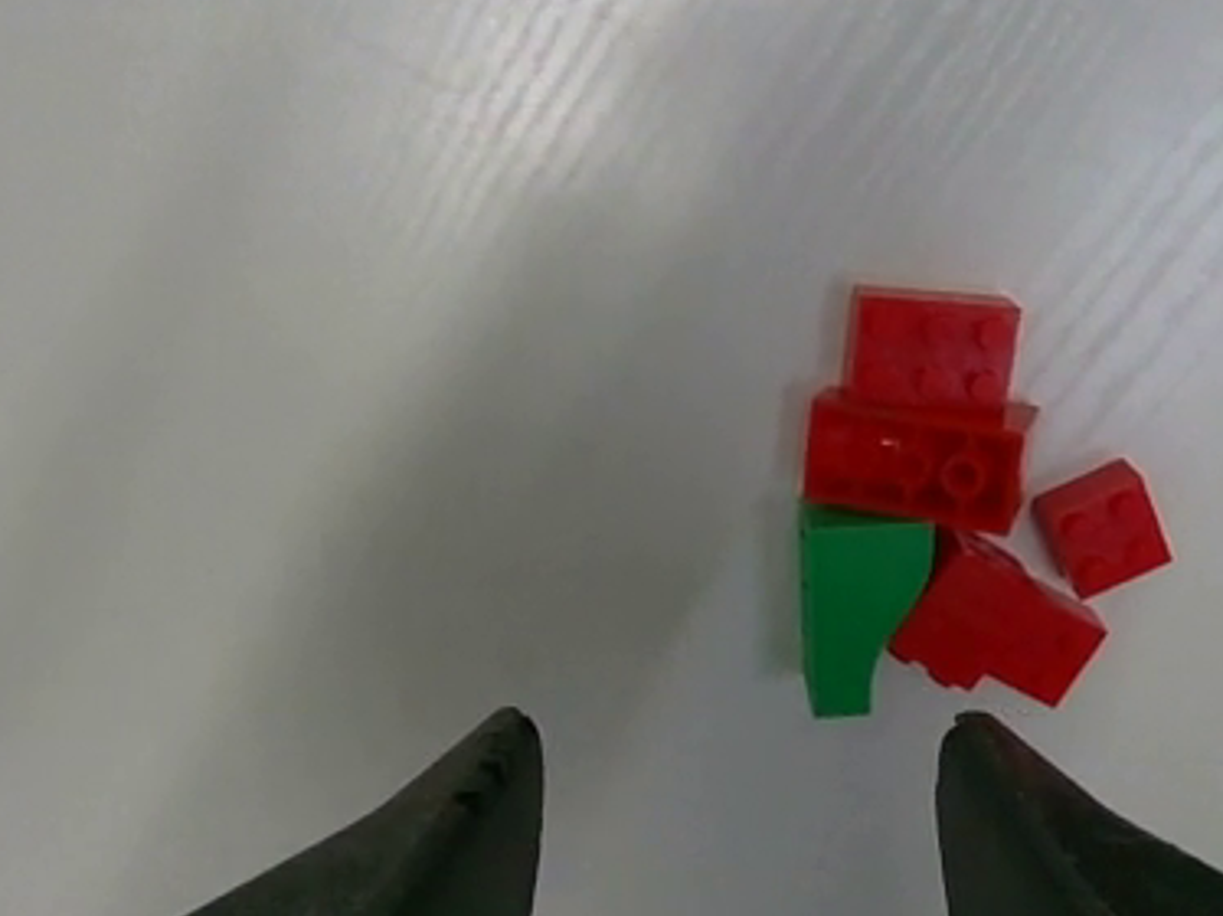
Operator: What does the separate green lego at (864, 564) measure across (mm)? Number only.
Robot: 16
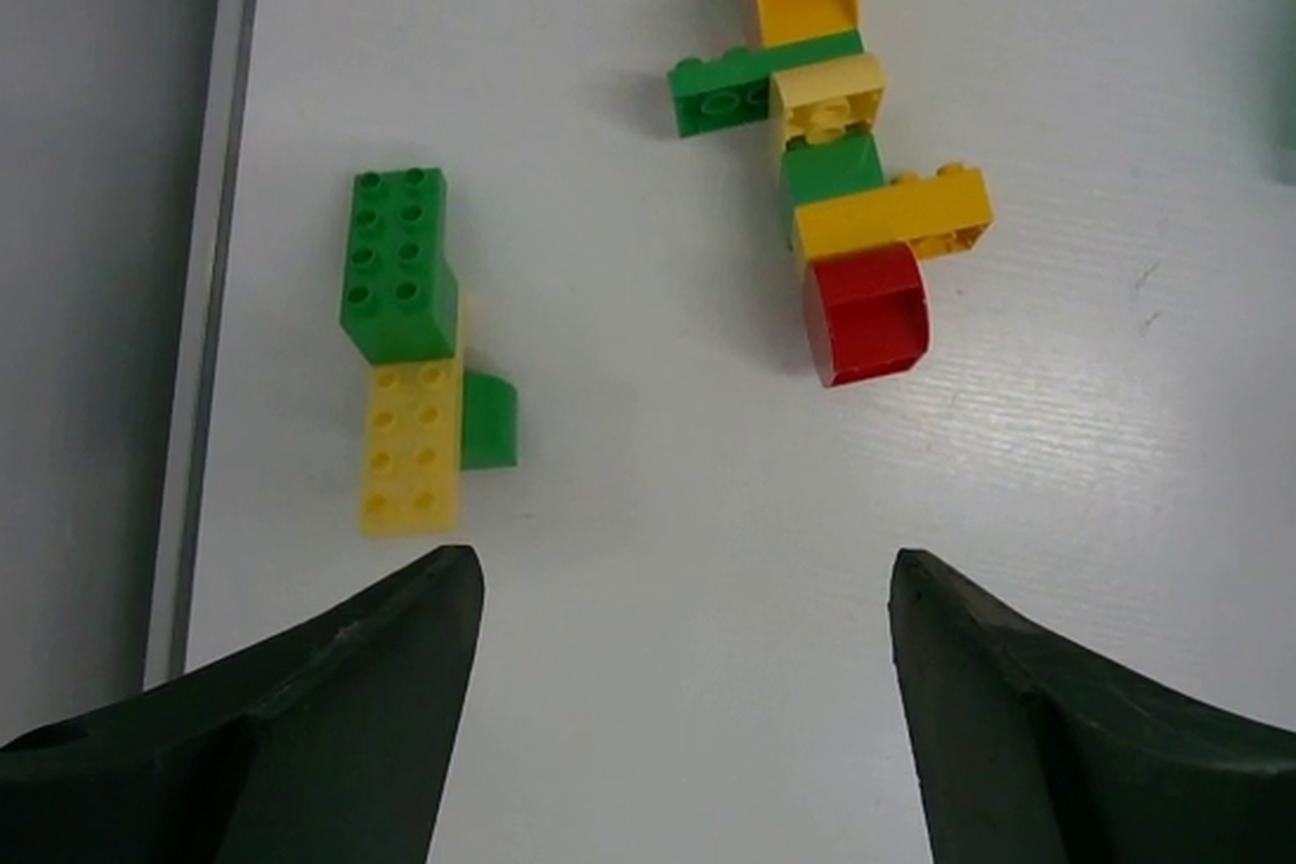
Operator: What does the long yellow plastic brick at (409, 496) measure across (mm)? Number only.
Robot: 32
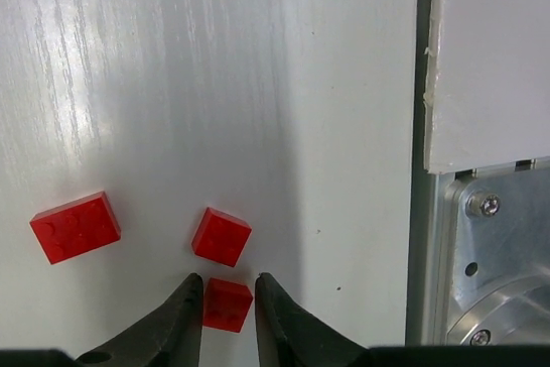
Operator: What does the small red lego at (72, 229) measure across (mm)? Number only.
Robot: 16
